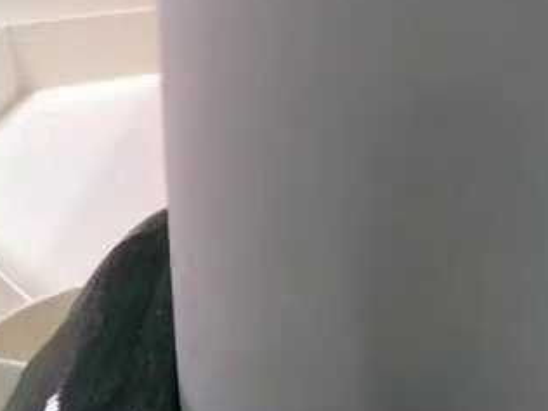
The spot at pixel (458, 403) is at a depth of 2 inches.
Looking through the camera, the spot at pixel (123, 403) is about 2 inches away.
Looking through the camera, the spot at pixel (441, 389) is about 2 inches away.
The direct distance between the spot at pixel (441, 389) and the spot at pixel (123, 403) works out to 1 inch.
